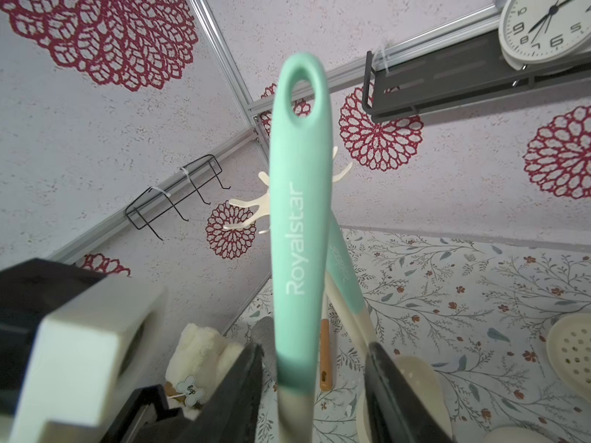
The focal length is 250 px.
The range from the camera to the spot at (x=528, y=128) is 421 mm.
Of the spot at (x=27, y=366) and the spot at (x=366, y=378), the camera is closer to the spot at (x=27, y=366).
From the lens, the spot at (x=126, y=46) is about 570 mm away.
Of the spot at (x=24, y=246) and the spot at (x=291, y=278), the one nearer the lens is the spot at (x=291, y=278).
